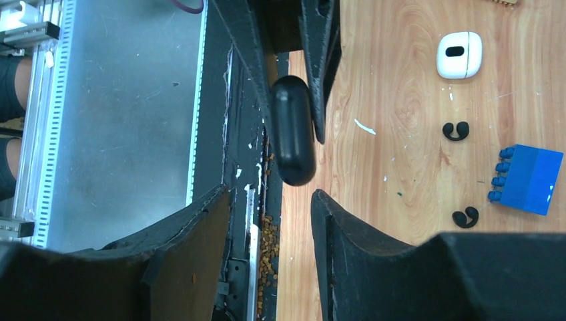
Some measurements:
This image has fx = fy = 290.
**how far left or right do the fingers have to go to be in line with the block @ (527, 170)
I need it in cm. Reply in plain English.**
Maybe 25.3 cm right.

